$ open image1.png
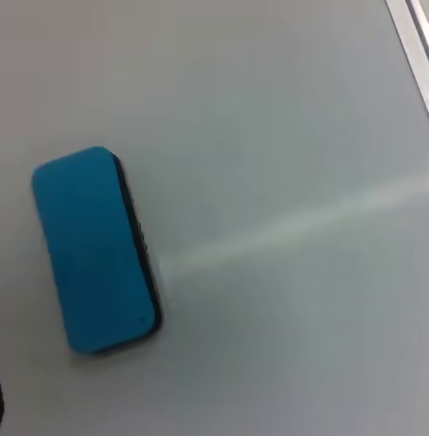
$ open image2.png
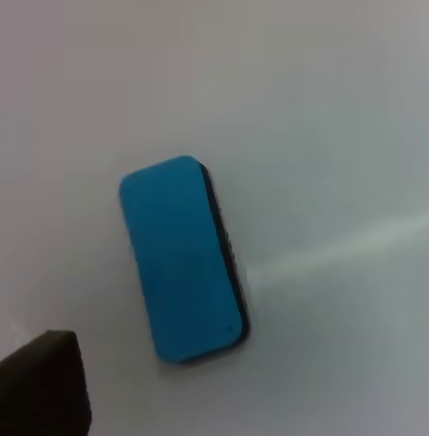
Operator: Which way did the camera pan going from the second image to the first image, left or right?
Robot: right
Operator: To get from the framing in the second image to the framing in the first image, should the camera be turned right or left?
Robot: right
